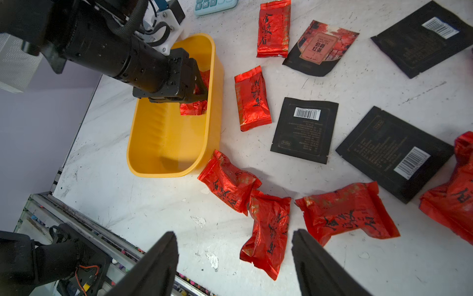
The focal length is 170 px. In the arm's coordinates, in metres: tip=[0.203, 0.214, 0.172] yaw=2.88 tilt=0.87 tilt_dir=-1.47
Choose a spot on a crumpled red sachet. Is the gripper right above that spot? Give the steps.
Crumpled red sachet: at (266, 230)
Spot straight below the gripper: (275, 221)
Error right in the picture ~ -0.010 m
Error up in the picture ~ -0.009 m
Picture right, in the arm's axes = (cos(yaw), sin(yaw)) = (cos(2.88), sin(2.88)) = (-0.966, 0.259)
Picture up, in the arm's axes = (-sin(yaw), cos(yaw)) = (-0.259, -0.966)
Move = error right * picture right + error up * picture up = -0.010 * (-0.966, 0.259) + (-0.009) * (-0.259, -0.966) = (0.012, 0.006) m
Goal = tip + move = (0.203, 0.214) + (0.012, 0.006) = (0.215, 0.220) m
Distance to move = sqrt(0.012**2 + 0.006**2) = 0.013 m
Lined up (within 0.02 m)? 0.013 < 0.02, so yes
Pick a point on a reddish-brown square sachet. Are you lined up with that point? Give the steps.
Reddish-brown square sachet: at (321, 46)
Spot straight below the gripper: (275, 221)
Error right in the picture ~ 0.091 m
Error up in the picture ~ 0.249 m
Picture right, in the arm's axes = (cos(yaw), sin(yaw)) = (cos(2.88), sin(2.88)) = (-0.966, 0.259)
Picture up, in the arm's axes = (-sin(yaw), cos(yaw)) = (-0.259, -0.966)
Move = error right * picture right + error up * picture up = 0.091 * (-0.966, 0.259) + 0.249 * (-0.259, -0.966) = (-0.152, -0.217) m
Goal = tip + move = (0.203, 0.214) + (-0.152, -0.217) = (0.051, -0.003) m
Distance to move = sqrt((-0.152)**2 + (-0.217)**2) = 0.265 m
Lined up (within 0.02 m)? 0.265 >= 0.02, so no
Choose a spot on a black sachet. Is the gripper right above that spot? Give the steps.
Black sachet: at (422, 35)
Spot straight below the gripper: (275, 221)
Error right in the picture ~ 0.210 m
Error up in the picture ~ 0.223 m
Picture right, in the arm's axes = (cos(yaw), sin(yaw)) = (cos(2.88), sin(2.88)) = (-0.966, 0.259)
Picture up, in the arm's axes = (-sin(yaw), cos(yaw)) = (-0.259, -0.966)
Move = error right * picture right + error up * picture up = 0.210 * (-0.966, 0.259) + 0.223 * (-0.259, -0.966) = (-0.261, -0.161) m
Goal = tip + move = (0.203, 0.214) + (-0.261, -0.161) = (-0.058, 0.053) m
Distance to move = sqrt((-0.261)**2 + (-0.161)**2) = 0.307 m
Lined up (within 0.02 m)? 0.307 >= 0.02, so no
